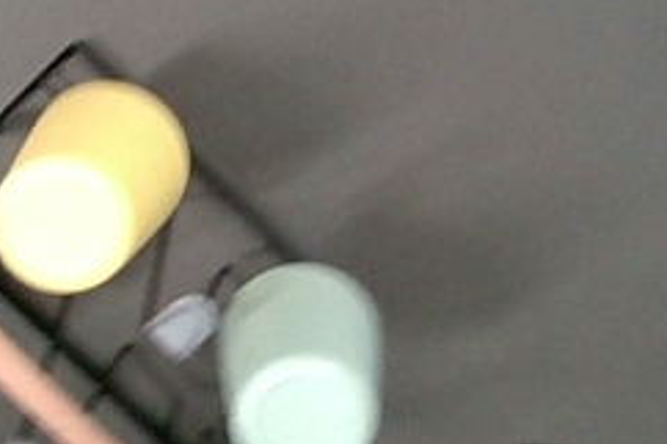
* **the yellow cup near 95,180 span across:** 6 cm
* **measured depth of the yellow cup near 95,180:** 42 cm
